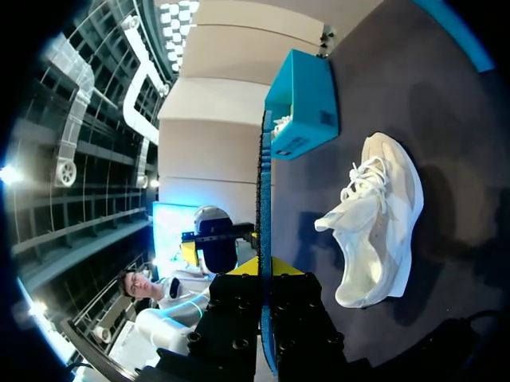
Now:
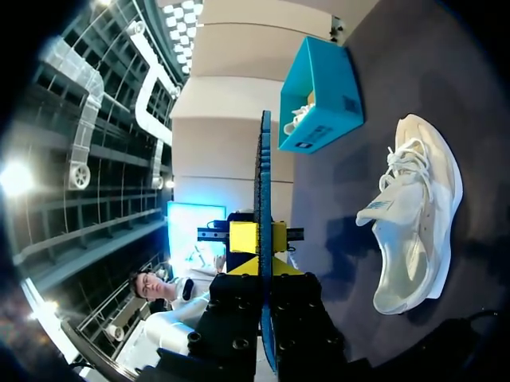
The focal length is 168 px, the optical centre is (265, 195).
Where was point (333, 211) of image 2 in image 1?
[308, 214]
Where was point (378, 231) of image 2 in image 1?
[338, 235]
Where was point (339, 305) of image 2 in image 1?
hidden
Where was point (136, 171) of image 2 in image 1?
[121, 169]
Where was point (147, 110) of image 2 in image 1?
[135, 107]
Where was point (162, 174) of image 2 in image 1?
[147, 173]
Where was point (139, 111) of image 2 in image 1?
[126, 107]
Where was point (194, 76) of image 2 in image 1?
[183, 76]
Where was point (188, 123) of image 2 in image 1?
[176, 124]
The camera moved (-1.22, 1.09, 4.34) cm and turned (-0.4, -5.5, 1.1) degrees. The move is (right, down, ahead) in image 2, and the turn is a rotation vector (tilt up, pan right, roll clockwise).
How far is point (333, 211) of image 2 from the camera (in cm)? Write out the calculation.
Same point in image 1: (308, 214)
Lens distortion: small
With the camera's turn undone = (308, 214) rotated by (0.4, 5.5, -1.1) degrees = (326, 212)
Disparity in x = 326 - 333 = -7 px, too small to triangulate
Depth ≈ 49.0 cm
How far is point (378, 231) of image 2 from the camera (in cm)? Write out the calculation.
Same point in image 1: (338, 235)
Lens distortion: too large to triangulate
Depth ≈ 17.7 cm
